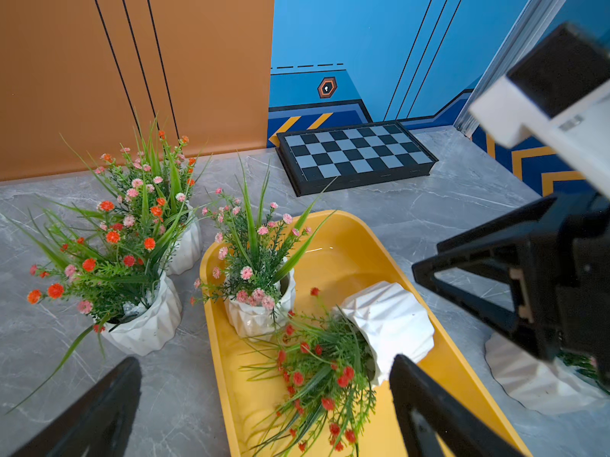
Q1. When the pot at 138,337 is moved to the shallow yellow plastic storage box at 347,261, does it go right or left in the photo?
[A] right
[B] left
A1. [A] right

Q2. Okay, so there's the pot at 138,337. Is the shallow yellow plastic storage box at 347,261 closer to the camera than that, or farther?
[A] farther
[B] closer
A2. [A] farther

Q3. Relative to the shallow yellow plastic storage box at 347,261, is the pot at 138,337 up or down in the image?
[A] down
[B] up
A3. [A] down

